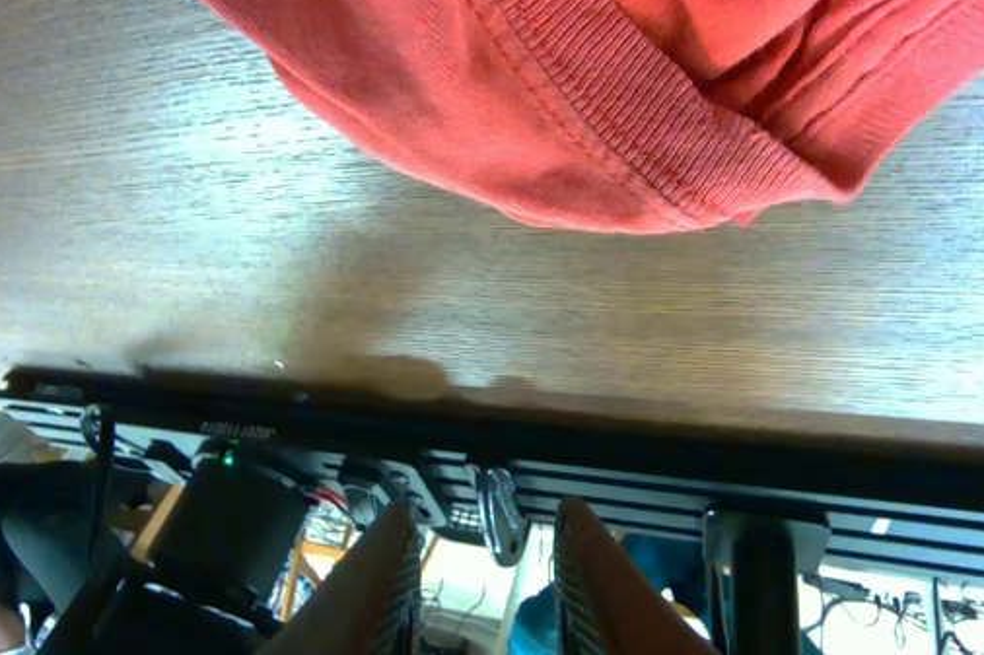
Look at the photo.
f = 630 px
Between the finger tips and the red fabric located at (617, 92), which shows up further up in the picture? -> the red fabric located at (617, 92)
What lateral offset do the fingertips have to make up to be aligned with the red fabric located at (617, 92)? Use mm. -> right 23 mm
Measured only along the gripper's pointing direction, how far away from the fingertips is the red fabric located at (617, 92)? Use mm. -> 46 mm
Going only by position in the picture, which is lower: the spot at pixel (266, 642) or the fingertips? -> the spot at pixel (266, 642)
